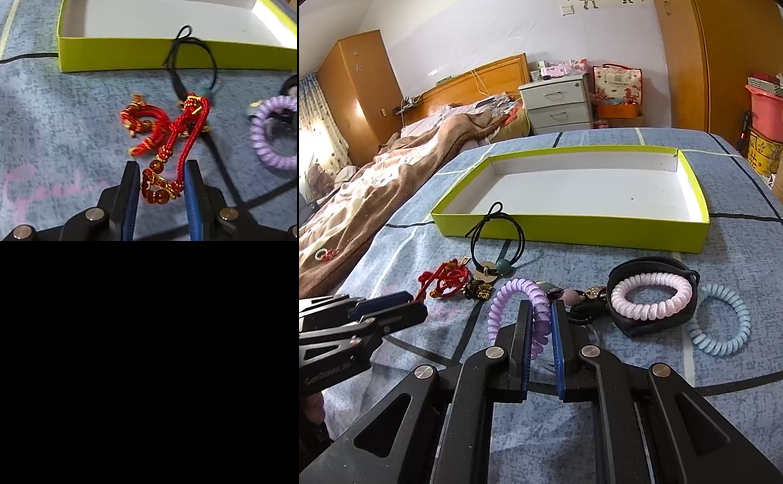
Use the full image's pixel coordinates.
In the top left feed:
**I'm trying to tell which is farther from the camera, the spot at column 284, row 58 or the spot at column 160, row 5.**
The spot at column 160, row 5.

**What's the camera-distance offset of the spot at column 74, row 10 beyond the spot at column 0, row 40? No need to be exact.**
2 inches.

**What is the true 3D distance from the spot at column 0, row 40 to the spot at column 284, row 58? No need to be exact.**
12 inches.

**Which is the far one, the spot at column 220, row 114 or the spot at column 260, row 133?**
The spot at column 220, row 114.

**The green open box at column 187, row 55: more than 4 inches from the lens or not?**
Yes.

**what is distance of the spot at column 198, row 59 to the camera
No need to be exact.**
8 inches.

